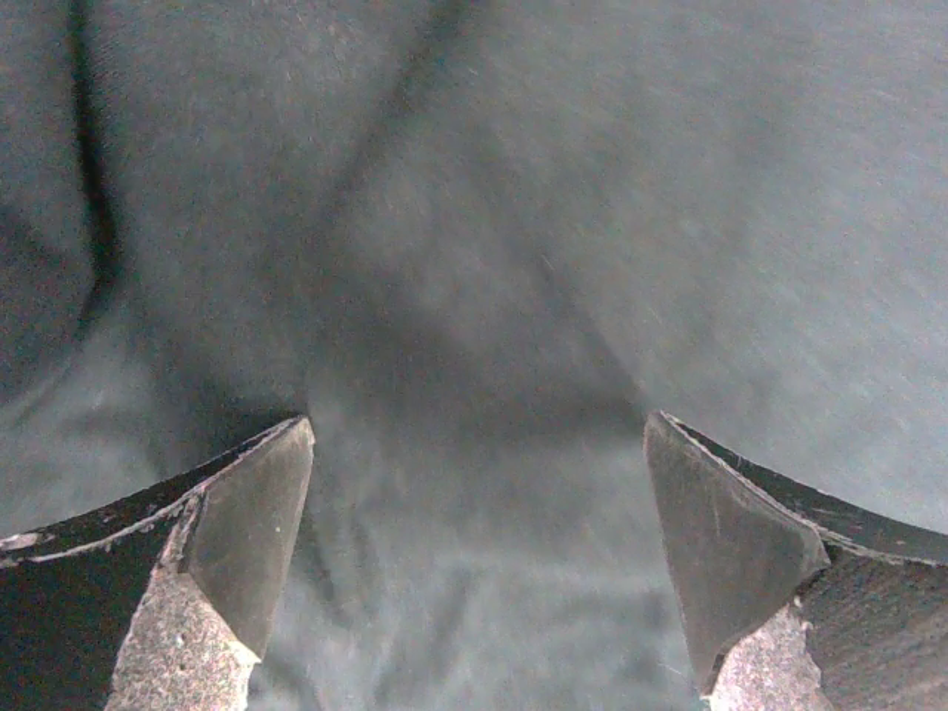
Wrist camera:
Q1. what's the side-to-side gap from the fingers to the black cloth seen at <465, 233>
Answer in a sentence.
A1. Seen from the wrist camera, the black cloth is offset from the fingertips by 0.002 m to the left.

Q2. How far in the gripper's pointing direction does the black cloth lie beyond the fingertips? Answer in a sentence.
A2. The black cloth lies ahead of the gripper tips, along the gripper axis, by 0.020 m.

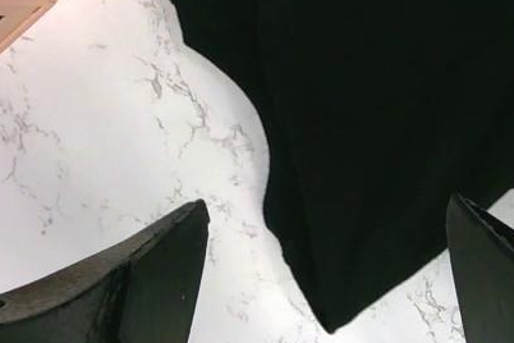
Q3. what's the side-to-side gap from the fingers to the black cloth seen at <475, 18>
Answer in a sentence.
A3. Seen from the wrist camera, the black cloth seen at <475, 18> is offset from the fingertips by 0.071 m to the right.

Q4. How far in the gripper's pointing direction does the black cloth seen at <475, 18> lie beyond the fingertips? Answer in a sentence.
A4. The black cloth seen at <475, 18> lies ahead of the gripper tips, along the gripper axis, by 0.119 m.

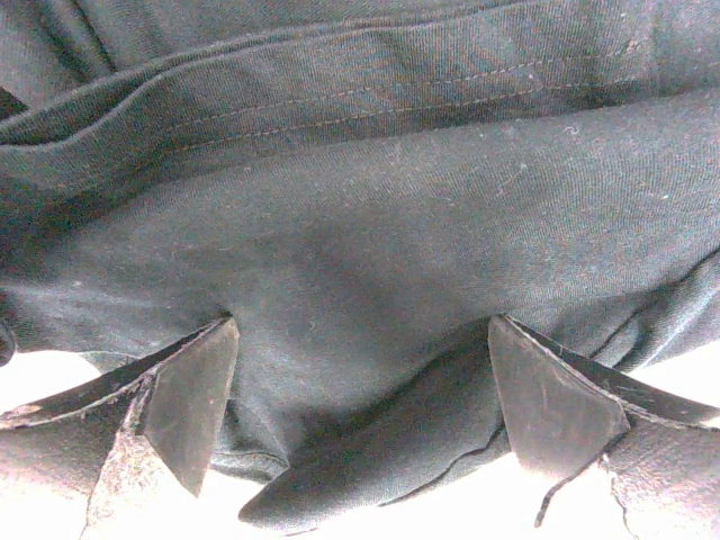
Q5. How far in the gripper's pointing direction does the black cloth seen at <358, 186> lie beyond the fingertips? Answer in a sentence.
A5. The black cloth lies ahead of the gripper tips, along the gripper axis, by 0.009 m.

